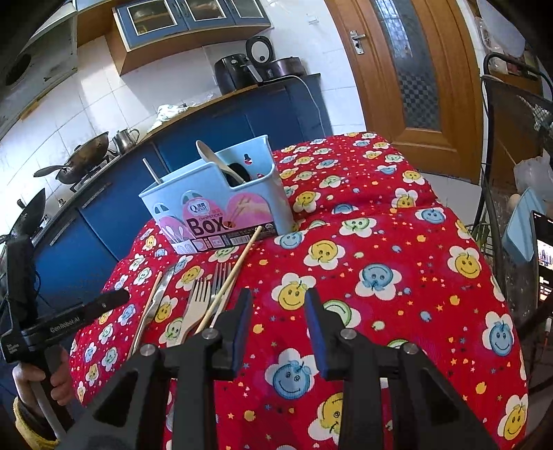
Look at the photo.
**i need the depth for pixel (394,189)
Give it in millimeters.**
247 millimeters.

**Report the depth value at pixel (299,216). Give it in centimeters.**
29.3 centimeters.

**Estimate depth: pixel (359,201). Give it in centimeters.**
26.1 centimeters.

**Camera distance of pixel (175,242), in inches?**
11.3 inches.

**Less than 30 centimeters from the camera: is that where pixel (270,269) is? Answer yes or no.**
Yes.

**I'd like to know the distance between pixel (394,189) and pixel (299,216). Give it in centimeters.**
13.9 centimeters.

